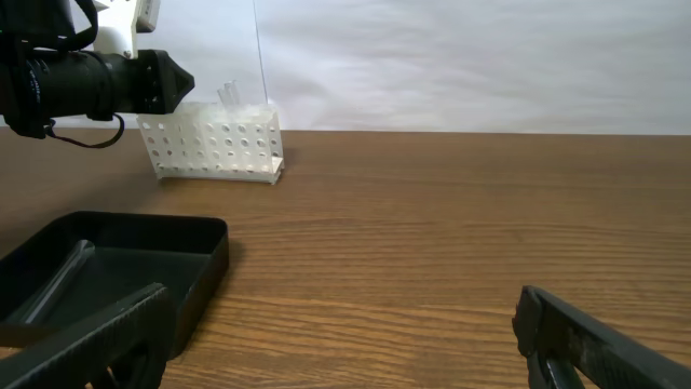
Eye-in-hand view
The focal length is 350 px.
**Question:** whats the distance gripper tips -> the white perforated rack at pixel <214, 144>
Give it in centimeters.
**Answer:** Around 41.4 cm, I'd say.

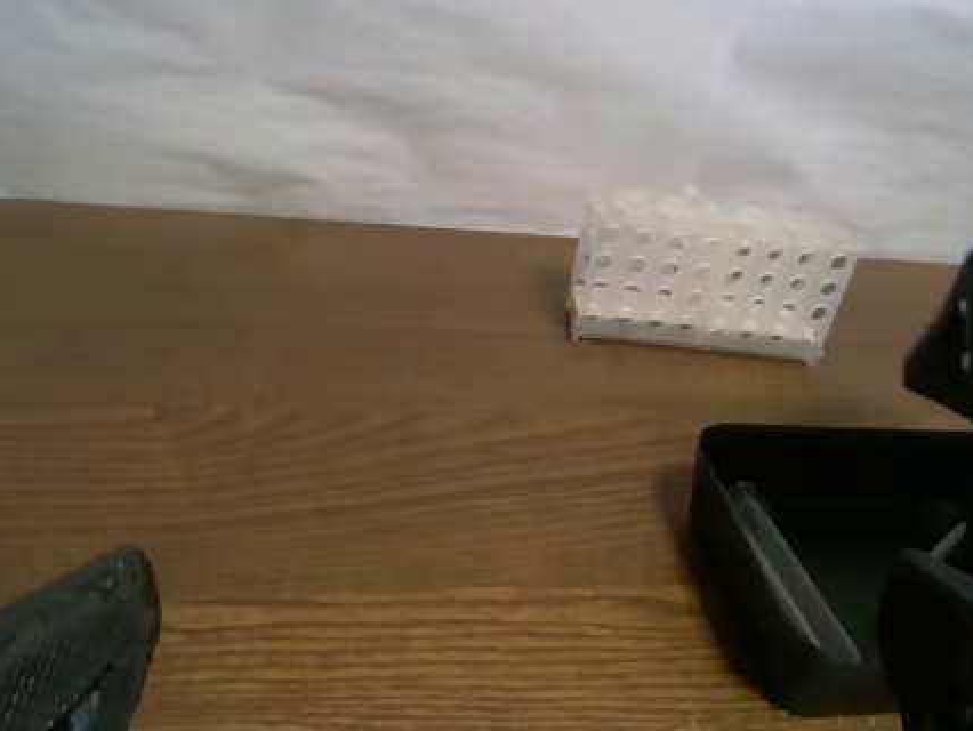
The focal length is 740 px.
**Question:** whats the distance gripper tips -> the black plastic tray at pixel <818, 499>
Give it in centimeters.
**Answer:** Around 33.9 cm, I'd say.

